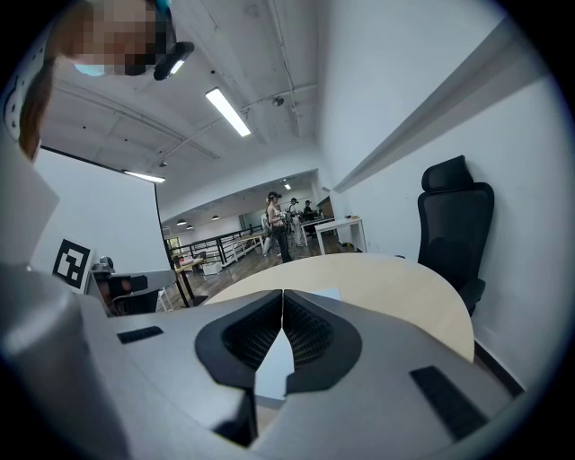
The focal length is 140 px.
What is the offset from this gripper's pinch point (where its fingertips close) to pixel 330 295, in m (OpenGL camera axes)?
(0.152, -0.157, -0.251)

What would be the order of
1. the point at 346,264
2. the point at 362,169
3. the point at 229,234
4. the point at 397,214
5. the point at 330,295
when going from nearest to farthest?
the point at 330,295, the point at 346,264, the point at 397,214, the point at 362,169, the point at 229,234

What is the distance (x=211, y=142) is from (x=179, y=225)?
3.500 m

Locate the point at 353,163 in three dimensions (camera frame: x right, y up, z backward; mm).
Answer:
(928, 780, -1515)

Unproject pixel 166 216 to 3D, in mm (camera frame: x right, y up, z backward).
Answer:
(-4357, 268, -4244)

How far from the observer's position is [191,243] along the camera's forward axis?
13.760 ft

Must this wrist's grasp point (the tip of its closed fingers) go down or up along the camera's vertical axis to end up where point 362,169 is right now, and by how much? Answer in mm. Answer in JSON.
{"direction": "up", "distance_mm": 805}

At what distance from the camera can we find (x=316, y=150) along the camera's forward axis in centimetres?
321.1

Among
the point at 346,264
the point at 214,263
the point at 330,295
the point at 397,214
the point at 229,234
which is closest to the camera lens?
the point at 330,295

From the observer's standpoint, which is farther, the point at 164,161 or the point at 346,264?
the point at 164,161

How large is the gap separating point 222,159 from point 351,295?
4.460 metres

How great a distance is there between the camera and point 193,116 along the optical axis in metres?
1.981

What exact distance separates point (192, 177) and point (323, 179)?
13.492 ft

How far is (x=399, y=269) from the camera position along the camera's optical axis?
1.443ft

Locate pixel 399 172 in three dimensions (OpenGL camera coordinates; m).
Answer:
(1.046, 0.460, -0.921)

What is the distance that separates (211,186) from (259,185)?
1.551 meters

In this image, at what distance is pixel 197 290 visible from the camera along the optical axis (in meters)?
2.507

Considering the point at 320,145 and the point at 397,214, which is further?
the point at 320,145

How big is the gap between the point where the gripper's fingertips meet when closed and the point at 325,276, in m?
0.588

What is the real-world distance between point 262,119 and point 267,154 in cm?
106.7

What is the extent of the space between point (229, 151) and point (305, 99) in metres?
2.628

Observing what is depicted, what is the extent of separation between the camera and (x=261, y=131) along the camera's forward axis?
283.8 centimetres

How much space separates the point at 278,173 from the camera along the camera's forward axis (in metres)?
3.441

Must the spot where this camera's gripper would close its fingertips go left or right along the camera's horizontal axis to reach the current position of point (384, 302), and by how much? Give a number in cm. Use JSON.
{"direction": "right", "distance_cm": 32.0}

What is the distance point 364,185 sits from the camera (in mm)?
1712

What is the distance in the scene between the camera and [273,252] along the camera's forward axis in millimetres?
4516

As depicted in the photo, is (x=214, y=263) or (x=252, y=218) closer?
(x=214, y=263)
